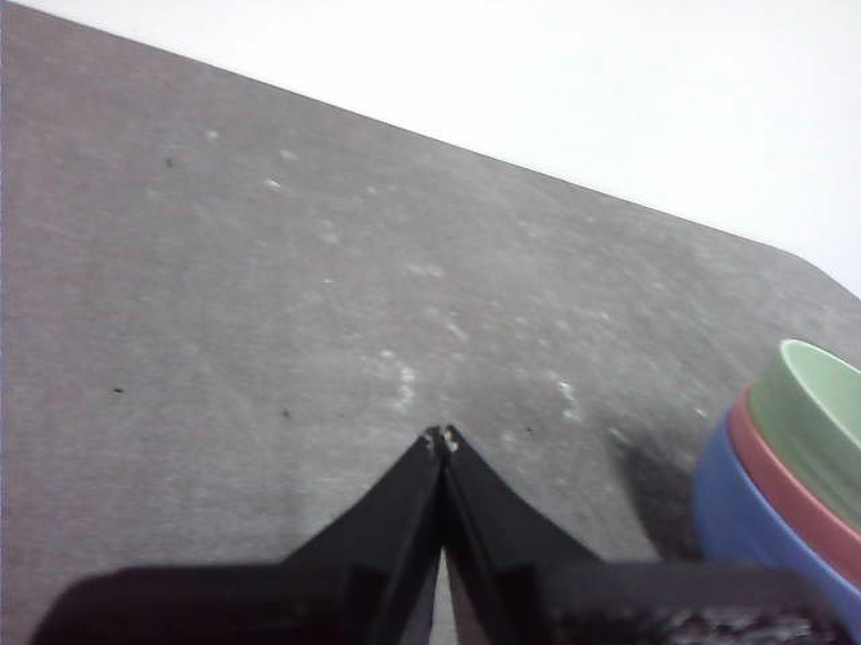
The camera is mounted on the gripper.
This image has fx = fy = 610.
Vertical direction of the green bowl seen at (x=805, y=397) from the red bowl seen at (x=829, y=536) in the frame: up
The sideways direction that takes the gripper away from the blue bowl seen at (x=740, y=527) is left.
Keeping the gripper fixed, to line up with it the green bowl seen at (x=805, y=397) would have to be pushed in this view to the left.
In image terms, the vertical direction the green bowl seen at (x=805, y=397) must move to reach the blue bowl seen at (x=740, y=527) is down.
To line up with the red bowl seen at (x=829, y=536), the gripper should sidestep right.
